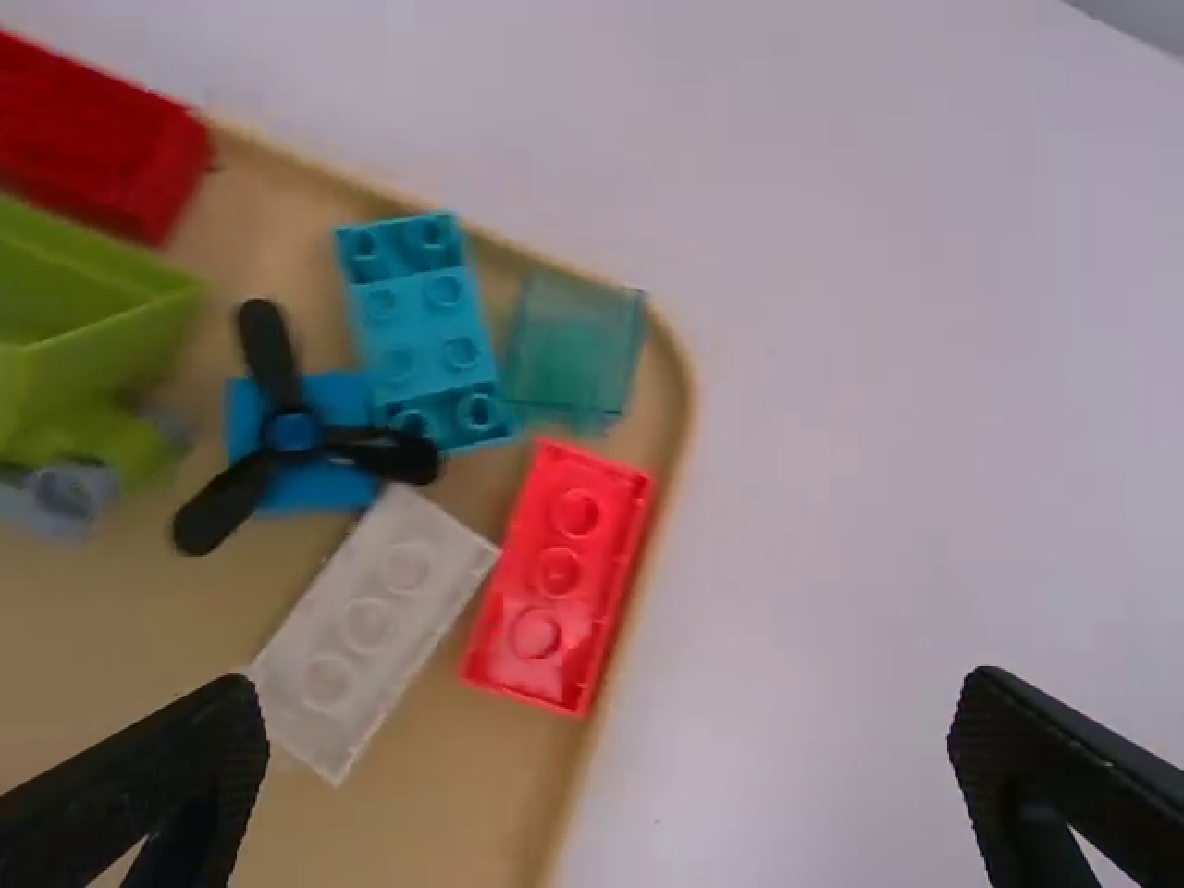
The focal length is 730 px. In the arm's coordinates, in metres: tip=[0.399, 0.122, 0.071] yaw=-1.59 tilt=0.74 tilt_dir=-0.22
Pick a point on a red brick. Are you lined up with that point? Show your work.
Red brick: at (559, 572)
Spot straight below the gripper: (544, 683)
Gap right in the image ≈ 0.002 m
Gap up in the image ≈ 0.027 m
Image right, in the arm's axes = (cos(yaw), sin(yaw)) = (cos(-1.59), sin(-1.59)) = (-0.019, -1.000)
Image up, in the arm's axes = (-sin(yaw), cos(yaw)) = (1.000, -0.019)
Move = gap right * image right + gap up * image up = 0.002 * (-0.019, -1.000) + 0.027 * (1.000, -0.019) = (0.027, -0.003) m
Goal = tip + move = (0.399, 0.122) + (0.027, -0.003) = (0.426, 0.119) m
Length of the move = sqrt(0.027^2 + (-0.003)^2) = 0.027 m
Lined up (within 0.02 m)? 0.027 >= 0.02, so no
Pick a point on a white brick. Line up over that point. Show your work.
White brick: at (374, 631)
Spot straight below the gripper: (544, 683)
Gap right in the image ≈ -0.041 m
Gap up in the image ≈ 0.012 m
Image right, in the arm's axes = (cos(yaw), sin(yaw)) = (cos(-1.59), sin(-1.59)) = (-0.019, -1.000)
Image up, in the arm's axes = (-sin(yaw), cos(yaw)) = (1.000, -0.019)
Move = gap right * image right + gap up * image up = -0.041 * (-0.019, -1.000) + 0.012 * (1.000, -0.019) = (0.013, 0.041) m
Goal = tip + move = (0.399, 0.122) + (0.013, 0.041) = (0.412, 0.163) m
Length of the move = sqrt(0.013^2 + 0.041^2) = 0.043 m
Lined up to begin with (within 0.02 m)? 0.043 >= 0.02, so no
